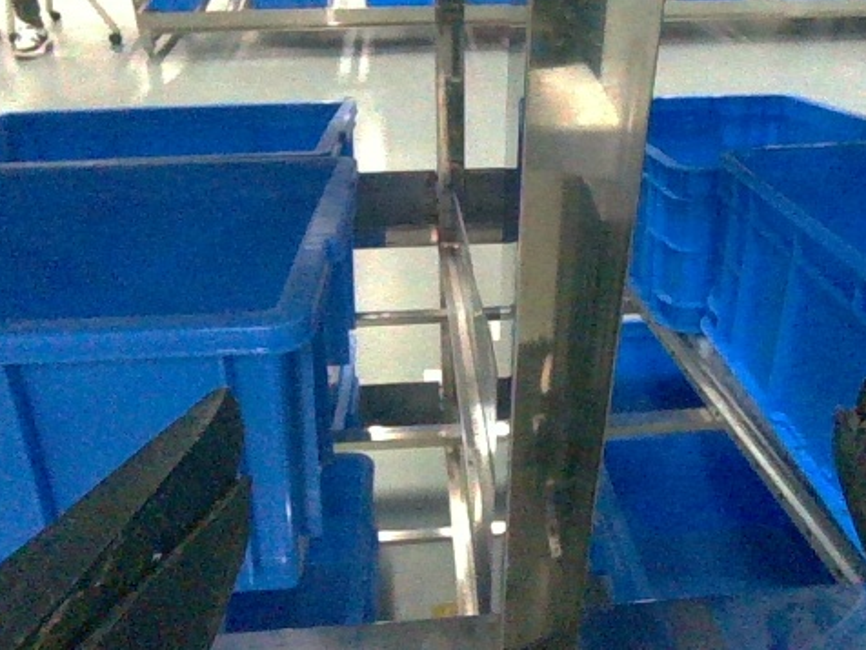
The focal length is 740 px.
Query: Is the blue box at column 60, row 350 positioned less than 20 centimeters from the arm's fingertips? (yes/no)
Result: No.
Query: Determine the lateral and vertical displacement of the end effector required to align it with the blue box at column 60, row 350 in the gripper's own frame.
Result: 20.1 centimeters left, then 14.6 centimeters down.
